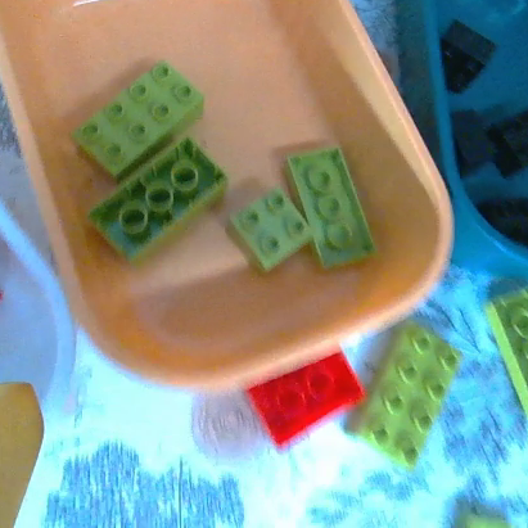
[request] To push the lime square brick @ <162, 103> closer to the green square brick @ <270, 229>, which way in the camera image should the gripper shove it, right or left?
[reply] Right.
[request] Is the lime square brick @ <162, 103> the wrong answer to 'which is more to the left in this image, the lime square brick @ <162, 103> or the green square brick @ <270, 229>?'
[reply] No.
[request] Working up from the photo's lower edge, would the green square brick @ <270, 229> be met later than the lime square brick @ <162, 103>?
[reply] No.
